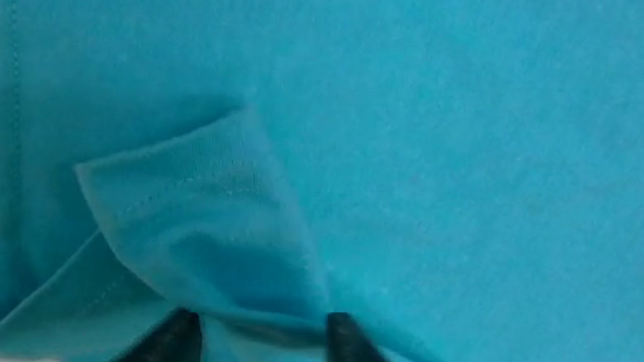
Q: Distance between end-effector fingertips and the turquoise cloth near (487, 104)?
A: Around 76 mm to the turquoise cloth.
